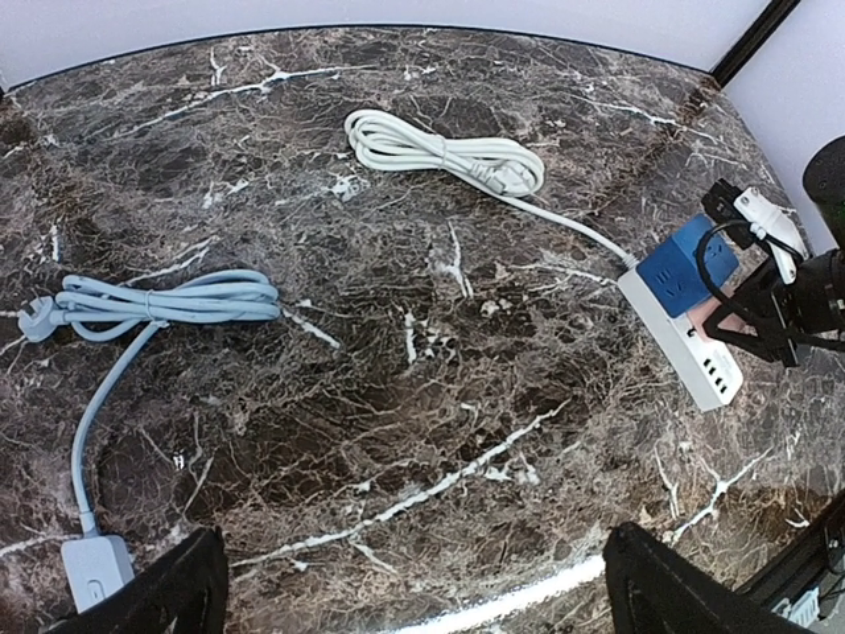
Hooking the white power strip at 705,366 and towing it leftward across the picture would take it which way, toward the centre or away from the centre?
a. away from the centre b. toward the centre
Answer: b
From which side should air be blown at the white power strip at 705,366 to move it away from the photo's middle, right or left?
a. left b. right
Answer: a
